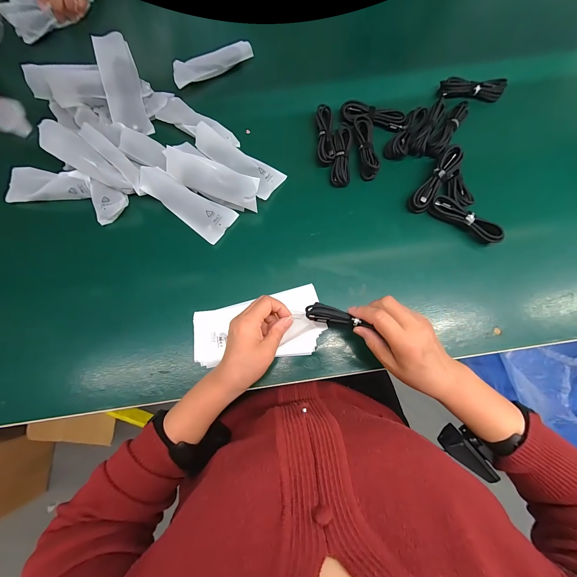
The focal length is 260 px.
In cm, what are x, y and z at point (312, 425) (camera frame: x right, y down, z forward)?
(2.1, 12.2, 23.2)

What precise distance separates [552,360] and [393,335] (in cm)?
141.4

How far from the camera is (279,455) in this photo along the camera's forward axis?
8.01 inches

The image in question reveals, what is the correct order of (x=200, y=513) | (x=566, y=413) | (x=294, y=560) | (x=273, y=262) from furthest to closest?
(x=566, y=413), (x=273, y=262), (x=200, y=513), (x=294, y=560)

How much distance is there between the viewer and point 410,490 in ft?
0.602

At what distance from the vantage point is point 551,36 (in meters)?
0.720

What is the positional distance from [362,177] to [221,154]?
0.237 m

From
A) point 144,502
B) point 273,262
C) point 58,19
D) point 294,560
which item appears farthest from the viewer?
point 58,19

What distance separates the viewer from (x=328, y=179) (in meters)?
0.435

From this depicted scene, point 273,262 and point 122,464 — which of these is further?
point 273,262

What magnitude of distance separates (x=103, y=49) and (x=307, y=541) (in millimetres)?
681

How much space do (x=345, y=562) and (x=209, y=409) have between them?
0.188m

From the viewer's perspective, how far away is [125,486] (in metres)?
0.259

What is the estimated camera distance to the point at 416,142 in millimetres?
428

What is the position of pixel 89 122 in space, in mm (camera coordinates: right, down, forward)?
(-325, -270, 423)

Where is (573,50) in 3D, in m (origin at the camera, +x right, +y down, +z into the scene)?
(0.764, -0.637, 0.694)

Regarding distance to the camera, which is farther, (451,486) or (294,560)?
(451,486)

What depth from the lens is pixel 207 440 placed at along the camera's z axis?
1.045 ft

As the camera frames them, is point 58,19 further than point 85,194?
Yes

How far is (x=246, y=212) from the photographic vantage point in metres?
0.426

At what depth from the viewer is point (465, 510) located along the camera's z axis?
0.584 feet

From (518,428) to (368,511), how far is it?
0.719 ft

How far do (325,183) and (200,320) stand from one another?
11.73 inches
